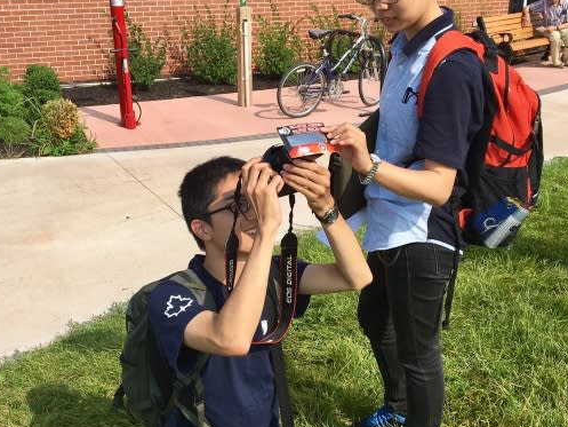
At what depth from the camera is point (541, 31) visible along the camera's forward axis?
13327 mm

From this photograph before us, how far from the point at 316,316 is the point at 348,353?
0.49 m

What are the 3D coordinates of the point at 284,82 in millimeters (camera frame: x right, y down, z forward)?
(0, -1588, 9145)

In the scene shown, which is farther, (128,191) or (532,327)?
(128,191)

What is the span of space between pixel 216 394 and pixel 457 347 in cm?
208

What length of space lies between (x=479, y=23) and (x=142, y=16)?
897cm

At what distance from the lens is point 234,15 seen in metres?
11.7

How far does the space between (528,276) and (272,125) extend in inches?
188

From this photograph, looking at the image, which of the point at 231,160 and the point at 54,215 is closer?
the point at 231,160

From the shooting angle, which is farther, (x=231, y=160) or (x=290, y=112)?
(x=290, y=112)

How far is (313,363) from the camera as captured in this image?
3.75 meters

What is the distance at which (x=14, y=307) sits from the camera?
14.4ft

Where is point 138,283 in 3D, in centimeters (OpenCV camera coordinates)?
(-91, 44, 470)

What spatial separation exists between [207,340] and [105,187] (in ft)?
15.9

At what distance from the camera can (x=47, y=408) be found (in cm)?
339

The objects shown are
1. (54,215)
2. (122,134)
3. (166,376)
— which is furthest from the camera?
(122,134)

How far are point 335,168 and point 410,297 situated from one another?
0.63 metres

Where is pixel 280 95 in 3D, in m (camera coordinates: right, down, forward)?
(-0.04, -1.43, 9.11)

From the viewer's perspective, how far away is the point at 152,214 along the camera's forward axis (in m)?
5.83

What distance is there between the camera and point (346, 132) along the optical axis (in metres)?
1.95

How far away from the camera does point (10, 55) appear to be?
10359mm

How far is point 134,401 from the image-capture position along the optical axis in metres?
2.14

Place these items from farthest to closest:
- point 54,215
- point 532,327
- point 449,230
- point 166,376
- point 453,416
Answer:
1. point 54,215
2. point 532,327
3. point 453,416
4. point 449,230
5. point 166,376
